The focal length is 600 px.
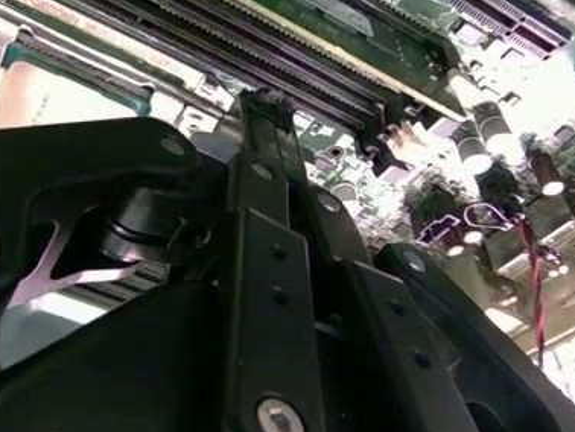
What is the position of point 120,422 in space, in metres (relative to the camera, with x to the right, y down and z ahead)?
(-0.018, 0.022, 0.064)

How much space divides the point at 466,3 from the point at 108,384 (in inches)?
4.72

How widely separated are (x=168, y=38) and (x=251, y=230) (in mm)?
79

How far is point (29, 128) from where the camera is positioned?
0.09 m

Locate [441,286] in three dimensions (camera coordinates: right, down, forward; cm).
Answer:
(2.9, 1.3, 12.3)

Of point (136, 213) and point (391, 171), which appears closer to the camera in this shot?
point (136, 213)

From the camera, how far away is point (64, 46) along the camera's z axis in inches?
6.02

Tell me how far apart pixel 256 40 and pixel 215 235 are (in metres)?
0.07

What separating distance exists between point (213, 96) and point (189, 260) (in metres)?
0.08

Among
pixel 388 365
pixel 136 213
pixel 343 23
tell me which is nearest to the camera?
pixel 388 365

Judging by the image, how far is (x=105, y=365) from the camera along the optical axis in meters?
0.07

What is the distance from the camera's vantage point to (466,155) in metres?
0.18

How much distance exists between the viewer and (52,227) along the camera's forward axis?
94mm

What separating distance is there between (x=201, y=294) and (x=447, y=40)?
109 millimetres

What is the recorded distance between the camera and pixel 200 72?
16.5 cm

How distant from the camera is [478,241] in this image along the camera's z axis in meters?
0.22

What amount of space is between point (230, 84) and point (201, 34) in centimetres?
1.8

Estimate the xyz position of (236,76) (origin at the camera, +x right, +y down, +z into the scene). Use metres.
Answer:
(-0.014, -0.039, 0.164)

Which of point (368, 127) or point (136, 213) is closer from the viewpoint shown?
point (136, 213)

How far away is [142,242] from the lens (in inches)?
4.26

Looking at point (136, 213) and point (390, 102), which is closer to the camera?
point (136, 213)

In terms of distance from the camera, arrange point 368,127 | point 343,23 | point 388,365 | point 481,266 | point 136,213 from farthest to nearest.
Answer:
point 481,266
point 368,127
point 343,23
point 136,213
point 388,365

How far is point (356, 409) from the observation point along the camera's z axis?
0.09 metres
